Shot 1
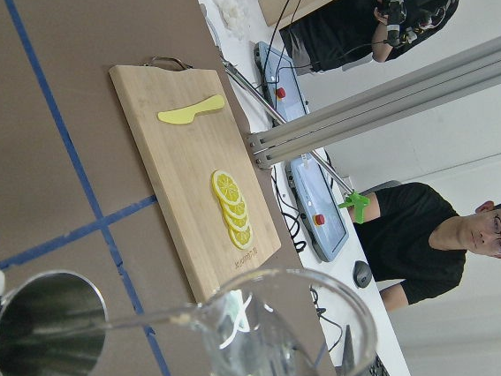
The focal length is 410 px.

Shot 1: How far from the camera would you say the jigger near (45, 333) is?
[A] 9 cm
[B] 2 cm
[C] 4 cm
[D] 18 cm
[D] 18 cm
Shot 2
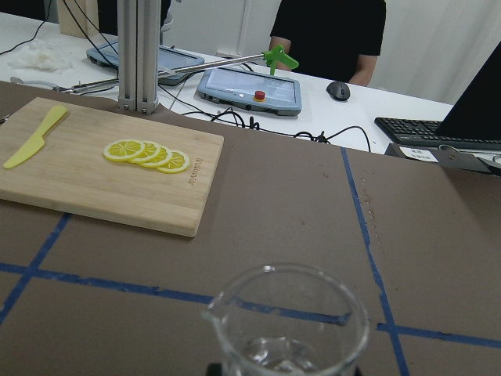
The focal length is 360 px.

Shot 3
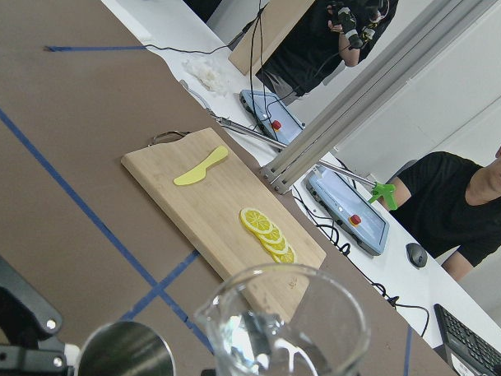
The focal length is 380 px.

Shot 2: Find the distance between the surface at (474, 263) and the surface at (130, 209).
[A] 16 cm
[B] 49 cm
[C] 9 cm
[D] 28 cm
[B] 49 cm
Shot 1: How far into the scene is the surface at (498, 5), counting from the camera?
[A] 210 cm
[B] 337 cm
[A] 210 cm
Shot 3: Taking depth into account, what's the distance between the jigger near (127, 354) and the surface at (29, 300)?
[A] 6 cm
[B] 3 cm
[A] 6 cm
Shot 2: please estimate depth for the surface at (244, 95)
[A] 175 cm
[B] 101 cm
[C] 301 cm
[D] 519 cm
[B] 101 cm
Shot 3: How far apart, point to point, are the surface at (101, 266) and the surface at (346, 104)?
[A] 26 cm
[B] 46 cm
[B] 46 cm
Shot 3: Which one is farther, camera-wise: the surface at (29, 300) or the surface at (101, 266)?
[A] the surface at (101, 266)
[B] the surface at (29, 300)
[A] the surface at (101, 266)
